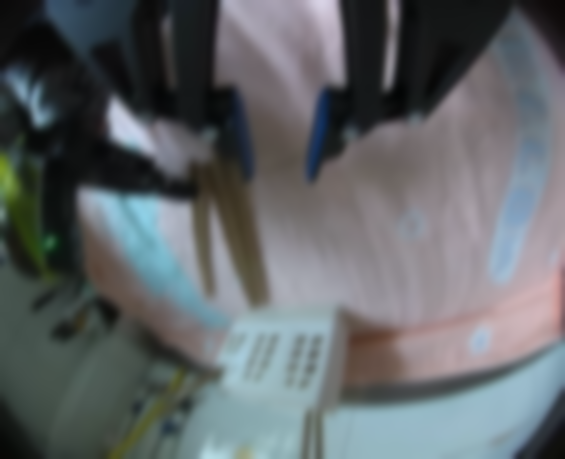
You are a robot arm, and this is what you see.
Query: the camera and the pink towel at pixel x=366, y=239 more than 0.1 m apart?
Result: yes
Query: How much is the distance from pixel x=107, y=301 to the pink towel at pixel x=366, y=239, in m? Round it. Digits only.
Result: 0.72
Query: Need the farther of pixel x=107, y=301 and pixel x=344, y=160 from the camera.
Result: pixel x=107, y=301
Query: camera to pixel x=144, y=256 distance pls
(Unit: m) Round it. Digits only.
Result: 0.35
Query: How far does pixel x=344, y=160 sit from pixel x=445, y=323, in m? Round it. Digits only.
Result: 0.29
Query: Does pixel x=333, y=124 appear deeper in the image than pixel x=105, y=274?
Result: no
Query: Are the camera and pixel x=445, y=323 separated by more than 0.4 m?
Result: no
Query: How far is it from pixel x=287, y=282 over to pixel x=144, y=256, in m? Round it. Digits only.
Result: 0.27
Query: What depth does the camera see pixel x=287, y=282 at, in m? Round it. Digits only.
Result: 0.27
